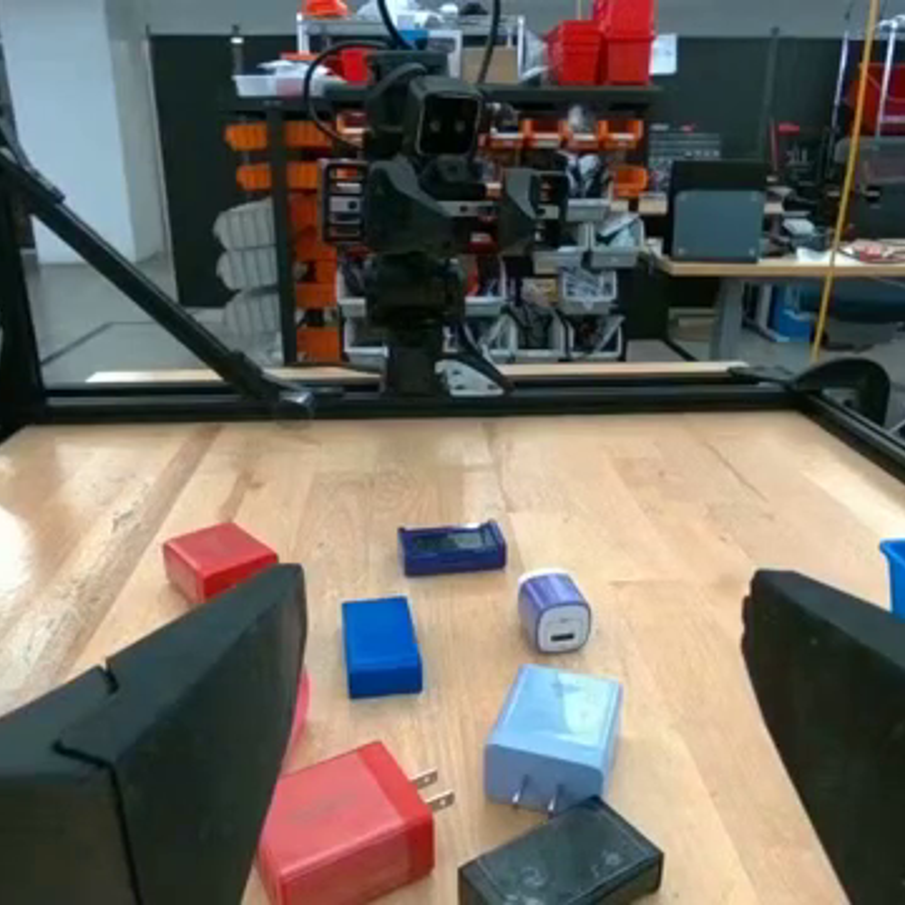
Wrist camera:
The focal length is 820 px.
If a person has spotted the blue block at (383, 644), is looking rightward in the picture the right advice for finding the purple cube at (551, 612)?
Yes
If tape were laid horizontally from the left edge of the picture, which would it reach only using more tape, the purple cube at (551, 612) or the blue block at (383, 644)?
The purple cube
